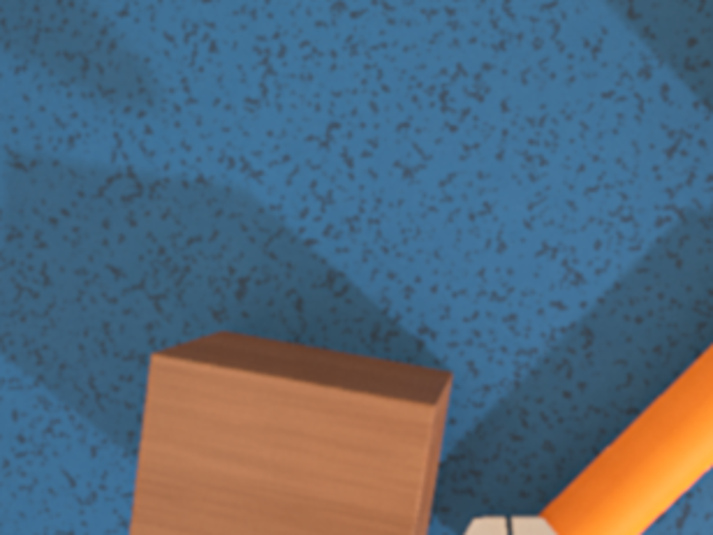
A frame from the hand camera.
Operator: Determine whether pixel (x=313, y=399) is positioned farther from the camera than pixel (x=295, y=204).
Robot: No.
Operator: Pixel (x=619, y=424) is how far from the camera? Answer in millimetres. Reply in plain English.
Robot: The distance from the camera to pixel (x=619, y=424) is 170 millimetres.
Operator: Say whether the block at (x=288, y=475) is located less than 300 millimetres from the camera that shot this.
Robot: Yes.
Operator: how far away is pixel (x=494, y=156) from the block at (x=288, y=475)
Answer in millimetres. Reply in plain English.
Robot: The block at (x=288, y=475) and pixel (x=494, y=156) are 83 millimetres apart.
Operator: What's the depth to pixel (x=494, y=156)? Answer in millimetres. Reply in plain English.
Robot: The distance from the camera to pixel (x=494, y=156) is 173 millimetres.
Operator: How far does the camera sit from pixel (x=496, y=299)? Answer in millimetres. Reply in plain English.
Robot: The estimated depth of pixel (x=496, y=299) from the camera is 175 millimetres.
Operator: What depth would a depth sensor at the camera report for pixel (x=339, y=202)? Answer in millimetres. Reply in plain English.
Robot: Seen from the camera, pixel (x=339, y=202) lies at a depth of 182 millimetres.
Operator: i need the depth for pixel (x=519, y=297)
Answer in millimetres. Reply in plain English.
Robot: From the lens, pixel (x=519, y=297) is about 173 millimetres away.
